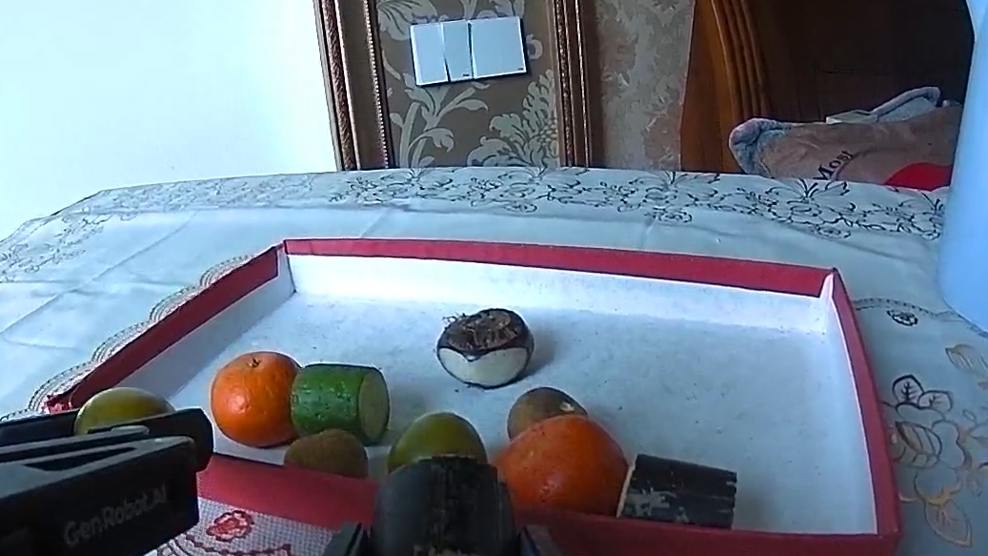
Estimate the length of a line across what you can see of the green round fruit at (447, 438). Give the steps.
Physical size ≈ 2.9 cm
Edge pixels: (393, 444), (478, 435)
Apparent size = √((478 − 393)² + (444 − 435)²) = 85 px
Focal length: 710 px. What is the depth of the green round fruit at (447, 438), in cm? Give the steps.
Depth = focal length × physical size ÷ apparent size = 710 × 2.9 ÷ 85 = 24.2 cm
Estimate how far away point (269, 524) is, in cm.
25.4
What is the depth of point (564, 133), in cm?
109.3
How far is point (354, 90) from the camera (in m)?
0.934
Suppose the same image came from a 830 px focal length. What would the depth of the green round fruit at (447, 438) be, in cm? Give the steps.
Depth = focal length × physical size ÷ apparent size = 830 × 2.9 ÷ 85 = 28.3 cm
